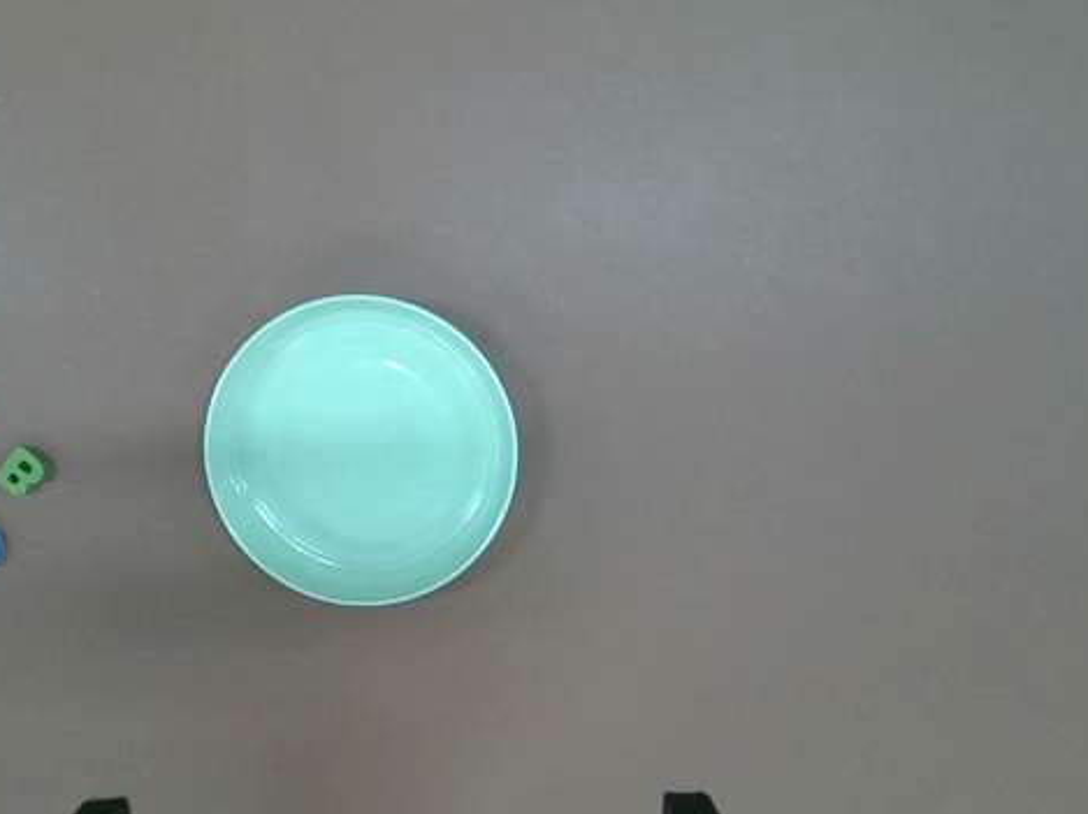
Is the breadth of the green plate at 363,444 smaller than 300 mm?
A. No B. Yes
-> B
